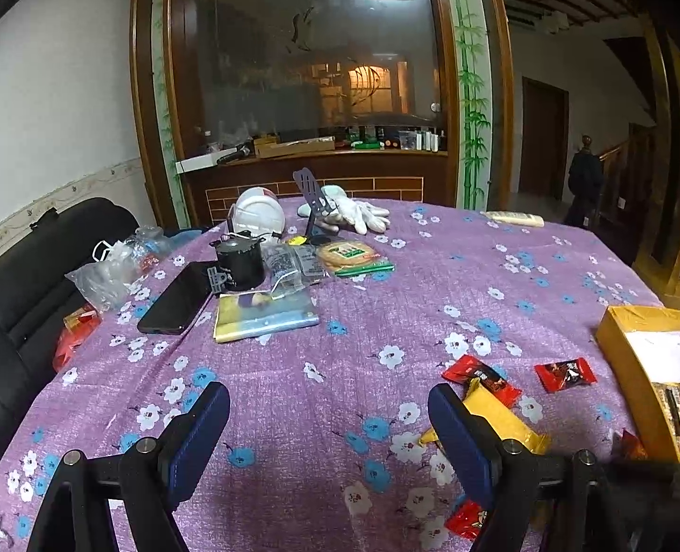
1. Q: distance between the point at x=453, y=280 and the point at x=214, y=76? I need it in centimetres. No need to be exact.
My estimate is 153 cm.
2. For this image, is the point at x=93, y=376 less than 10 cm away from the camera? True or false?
False.
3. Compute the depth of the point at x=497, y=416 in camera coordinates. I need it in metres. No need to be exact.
Around 0.15 m.
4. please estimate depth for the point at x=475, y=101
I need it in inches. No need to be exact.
41 in or so.
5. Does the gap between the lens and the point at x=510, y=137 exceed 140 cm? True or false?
False.
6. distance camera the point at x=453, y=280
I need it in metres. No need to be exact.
0.35 m.
